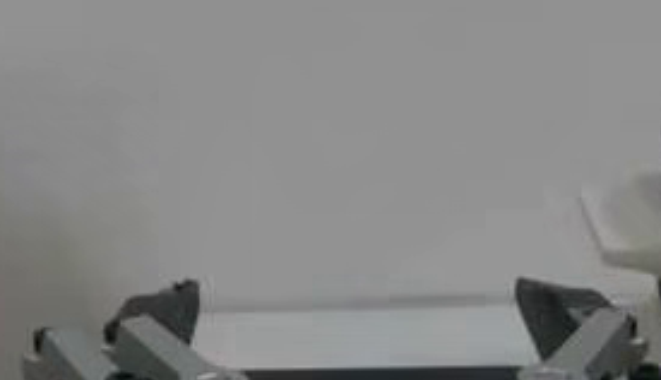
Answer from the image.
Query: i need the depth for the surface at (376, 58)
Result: 65.7 centimetres
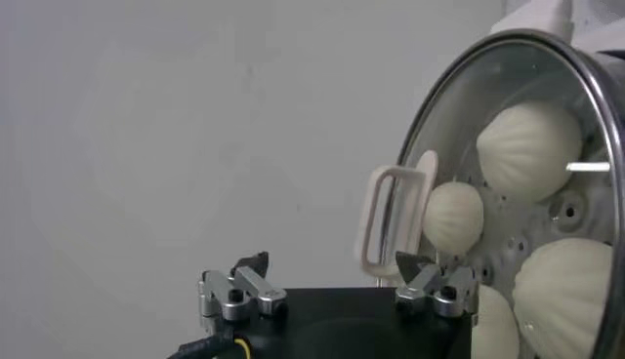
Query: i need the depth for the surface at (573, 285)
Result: 16.7 centimetres
